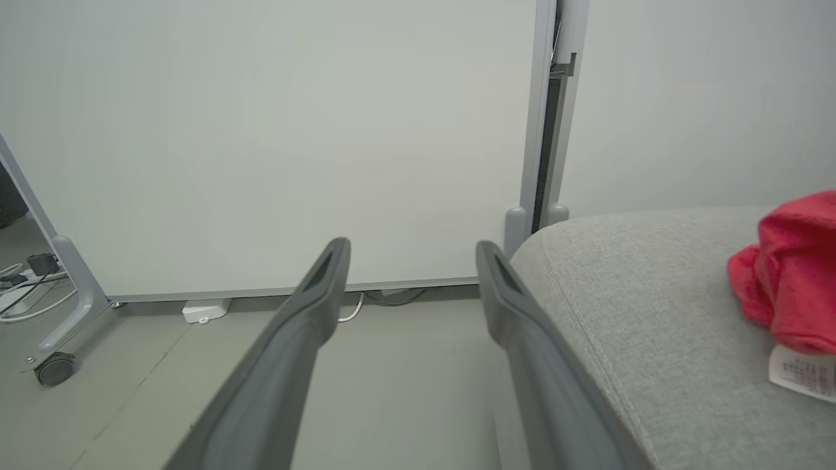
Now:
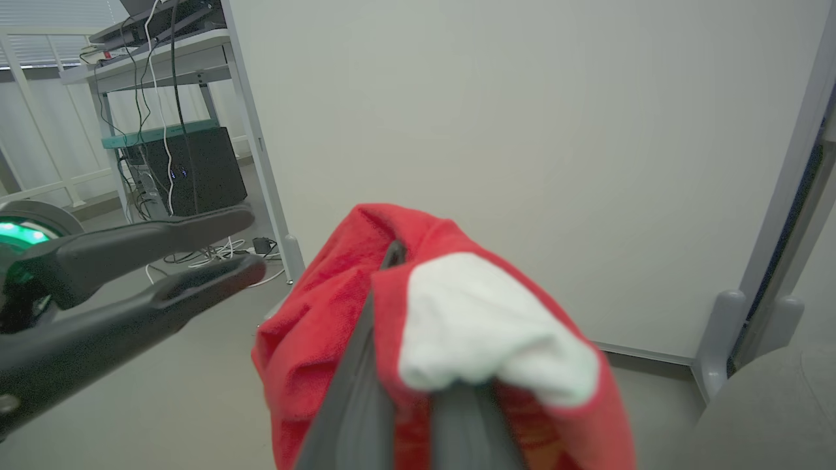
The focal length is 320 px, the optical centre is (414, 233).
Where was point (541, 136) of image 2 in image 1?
[322, 75]
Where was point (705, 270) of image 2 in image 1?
[492, 193]
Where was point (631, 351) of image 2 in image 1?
[453, 281]
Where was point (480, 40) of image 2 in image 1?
out of view
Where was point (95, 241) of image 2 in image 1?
moved
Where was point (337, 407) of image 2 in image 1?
on the gripper
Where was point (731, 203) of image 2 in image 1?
[498, 127]
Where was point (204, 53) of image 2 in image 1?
out of view
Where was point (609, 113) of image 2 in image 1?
[380, 46]
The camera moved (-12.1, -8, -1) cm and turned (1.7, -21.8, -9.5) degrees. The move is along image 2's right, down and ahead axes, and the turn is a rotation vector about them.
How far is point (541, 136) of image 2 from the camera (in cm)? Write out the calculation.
In image 1: (322, 75)
Lens distortion: small
With the camera's turn undone = (322, 75) rotated by (-1.7, 21.8, 9.5) degrees = (472, 87)
Shift in x = 472 - 541 = -69 px
Pixels from centre = 472 - 414 = 58 px
Depth = (focal length * move right - pixels from centre * move ahead) / shift = (320 * (-12.1) - 58 * (-1)) / (-69) = (-3872 - (-58)) / (-69) = -3814 / (-69) = 55.3 cm
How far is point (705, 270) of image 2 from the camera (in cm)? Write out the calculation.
In image 1: (492, 193)
Lens distortion: too large to triangulate
Estimated depth: about 52.8 cm
